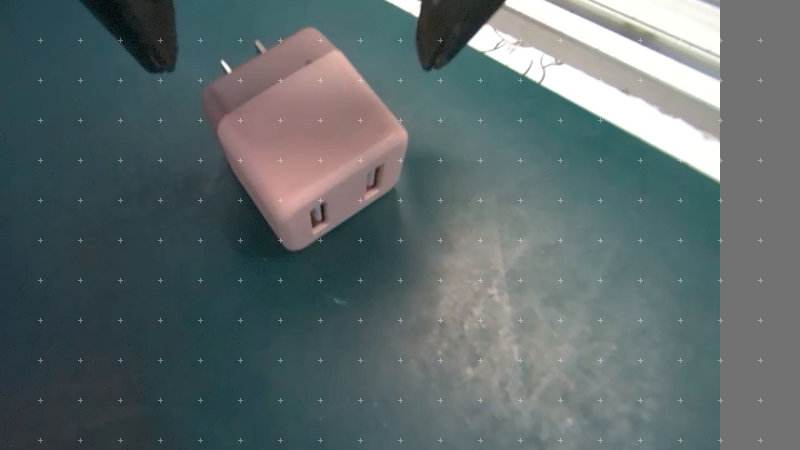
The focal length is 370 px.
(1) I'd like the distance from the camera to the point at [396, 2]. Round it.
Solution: 15 cm
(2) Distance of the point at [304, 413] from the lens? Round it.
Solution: 9 cm
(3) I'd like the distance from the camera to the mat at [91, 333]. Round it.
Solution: 10 cm
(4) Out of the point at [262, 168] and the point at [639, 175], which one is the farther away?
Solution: The point at [639, 175]
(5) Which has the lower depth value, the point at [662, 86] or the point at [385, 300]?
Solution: The point at [385, 300]
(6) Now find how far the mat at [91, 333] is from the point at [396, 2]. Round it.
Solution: 16 cm
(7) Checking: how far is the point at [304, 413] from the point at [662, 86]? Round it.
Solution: 15 cm
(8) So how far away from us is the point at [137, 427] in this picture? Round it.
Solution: 9 cm
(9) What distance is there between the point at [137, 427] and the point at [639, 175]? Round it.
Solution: 16 cm
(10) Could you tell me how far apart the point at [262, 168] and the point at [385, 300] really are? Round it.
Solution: 5 cm
